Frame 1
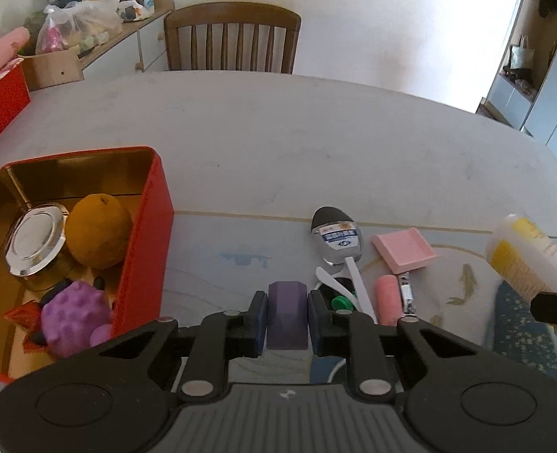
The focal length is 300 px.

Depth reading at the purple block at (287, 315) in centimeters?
12 cm
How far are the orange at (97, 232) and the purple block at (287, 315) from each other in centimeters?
14 cm
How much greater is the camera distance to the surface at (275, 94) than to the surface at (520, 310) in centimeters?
19 cm
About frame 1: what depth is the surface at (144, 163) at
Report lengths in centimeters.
22 cm
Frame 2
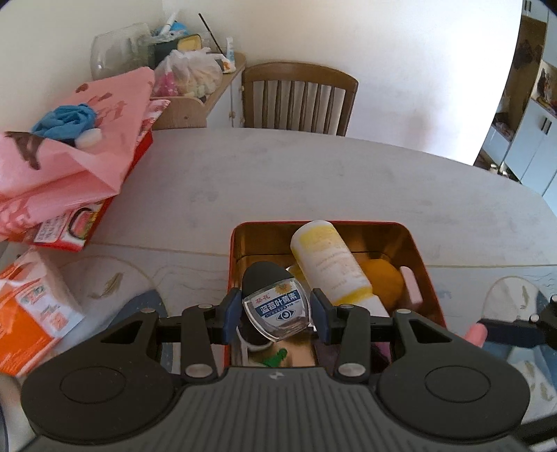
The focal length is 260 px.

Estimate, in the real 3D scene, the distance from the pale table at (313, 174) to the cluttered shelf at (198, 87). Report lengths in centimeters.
37 cm
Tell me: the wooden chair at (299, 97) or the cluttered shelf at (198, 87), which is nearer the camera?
the cluttered shelf
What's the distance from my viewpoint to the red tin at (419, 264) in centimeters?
22 cm
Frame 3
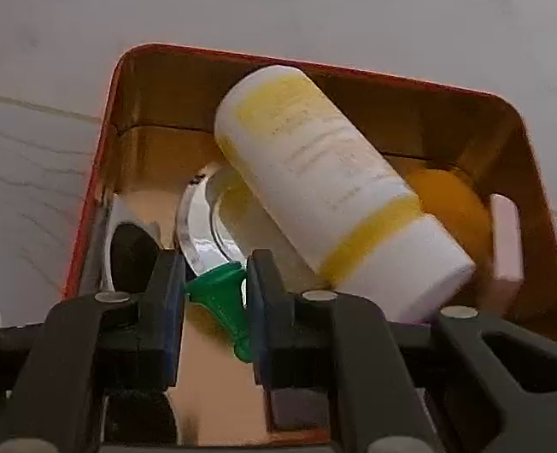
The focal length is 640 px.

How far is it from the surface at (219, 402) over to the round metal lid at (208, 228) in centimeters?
7 cm
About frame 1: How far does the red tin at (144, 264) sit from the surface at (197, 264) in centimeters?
6 cm
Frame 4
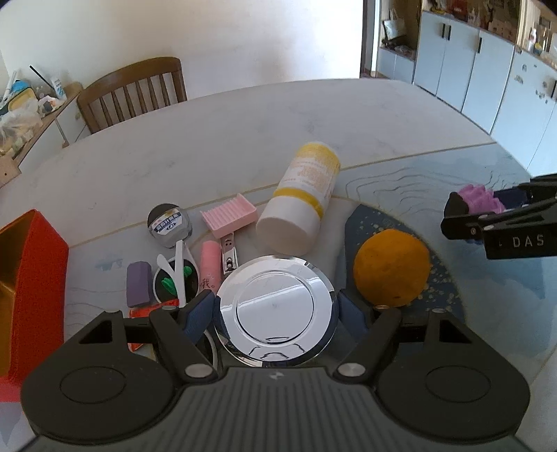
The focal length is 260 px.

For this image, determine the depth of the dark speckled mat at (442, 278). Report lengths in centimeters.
18 cm
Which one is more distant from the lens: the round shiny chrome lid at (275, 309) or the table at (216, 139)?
the table
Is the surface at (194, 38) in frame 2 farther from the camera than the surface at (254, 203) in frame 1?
yes
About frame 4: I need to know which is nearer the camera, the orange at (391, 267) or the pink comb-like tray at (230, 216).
the orange
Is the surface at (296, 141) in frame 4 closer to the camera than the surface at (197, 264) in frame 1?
no
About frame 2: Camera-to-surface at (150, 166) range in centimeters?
41 cm
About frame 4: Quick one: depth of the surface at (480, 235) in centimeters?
14 cm
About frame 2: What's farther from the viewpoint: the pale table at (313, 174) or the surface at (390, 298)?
the pale table at (313, 174)
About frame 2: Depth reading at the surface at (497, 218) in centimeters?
37 cm
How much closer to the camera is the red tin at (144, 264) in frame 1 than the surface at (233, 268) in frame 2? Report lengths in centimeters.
5 cm
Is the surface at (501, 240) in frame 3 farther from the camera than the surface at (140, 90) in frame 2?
no
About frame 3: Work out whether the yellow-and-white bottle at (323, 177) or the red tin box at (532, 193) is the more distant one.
the red tin box
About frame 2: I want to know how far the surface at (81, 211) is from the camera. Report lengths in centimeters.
19 cm
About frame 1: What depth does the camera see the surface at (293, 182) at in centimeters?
29 cm
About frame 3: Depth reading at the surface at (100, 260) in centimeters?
22 cm
